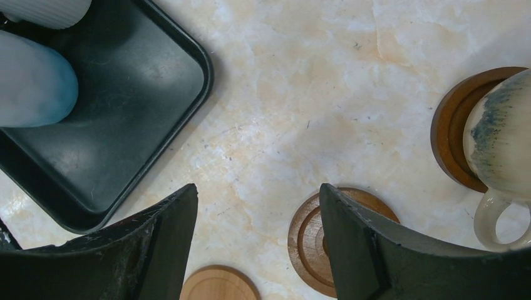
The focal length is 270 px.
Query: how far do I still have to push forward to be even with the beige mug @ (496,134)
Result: Roughly 4.0 centimetres.
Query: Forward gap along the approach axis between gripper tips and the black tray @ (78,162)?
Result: Roughly 10.5 centimetres.
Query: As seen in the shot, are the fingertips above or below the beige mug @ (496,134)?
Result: Below.
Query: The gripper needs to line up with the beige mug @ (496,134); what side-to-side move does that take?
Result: 15.4 centimetres to the right.
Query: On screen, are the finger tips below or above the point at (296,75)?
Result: Below.
